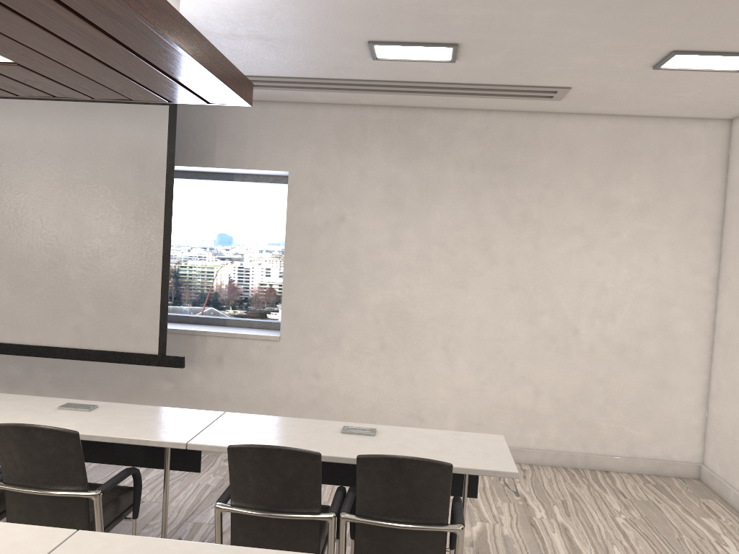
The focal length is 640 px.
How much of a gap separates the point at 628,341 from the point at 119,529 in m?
4.03

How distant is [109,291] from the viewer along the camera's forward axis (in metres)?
5.00

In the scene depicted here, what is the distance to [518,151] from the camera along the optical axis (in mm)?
5294

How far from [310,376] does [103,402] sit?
7.22ft

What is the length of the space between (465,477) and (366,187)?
2.92 meters

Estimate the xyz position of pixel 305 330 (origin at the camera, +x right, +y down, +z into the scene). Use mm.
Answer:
(-550, 461, 5515)

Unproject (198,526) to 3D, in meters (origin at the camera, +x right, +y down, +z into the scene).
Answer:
(-1.03, 1.50, 3.84)

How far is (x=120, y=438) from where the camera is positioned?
9.77ft

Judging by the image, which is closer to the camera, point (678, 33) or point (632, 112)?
point (678, 33)

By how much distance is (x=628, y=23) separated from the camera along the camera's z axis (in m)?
3.20

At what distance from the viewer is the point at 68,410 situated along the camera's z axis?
338cm

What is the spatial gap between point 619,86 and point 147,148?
137 inches

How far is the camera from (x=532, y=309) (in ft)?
17.5

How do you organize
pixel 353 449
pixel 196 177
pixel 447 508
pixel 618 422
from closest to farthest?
pixel 447 508, pixel 353 449, pixel 618 422, pixel 196 177

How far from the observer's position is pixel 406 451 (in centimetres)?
302

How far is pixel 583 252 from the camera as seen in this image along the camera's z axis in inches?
208

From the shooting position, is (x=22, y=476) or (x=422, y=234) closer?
(x=22, y=476)

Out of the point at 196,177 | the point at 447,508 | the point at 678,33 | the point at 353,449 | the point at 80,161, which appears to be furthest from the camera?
the point at 196,177

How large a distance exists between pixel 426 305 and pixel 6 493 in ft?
11.3

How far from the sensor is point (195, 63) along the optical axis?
8.83 feet

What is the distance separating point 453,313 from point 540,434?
1.25m

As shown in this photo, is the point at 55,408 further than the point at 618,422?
No

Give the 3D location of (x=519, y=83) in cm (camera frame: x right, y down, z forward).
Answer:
(104, -134, 443)
